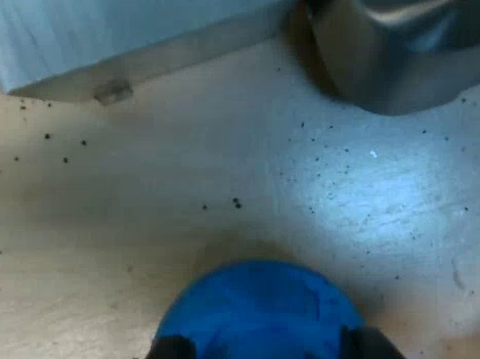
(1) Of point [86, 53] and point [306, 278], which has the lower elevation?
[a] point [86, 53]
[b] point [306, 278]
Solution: [b]
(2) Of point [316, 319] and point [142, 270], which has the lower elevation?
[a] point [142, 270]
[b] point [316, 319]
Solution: [a]
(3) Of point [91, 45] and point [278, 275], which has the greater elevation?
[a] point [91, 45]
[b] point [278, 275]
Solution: [a]
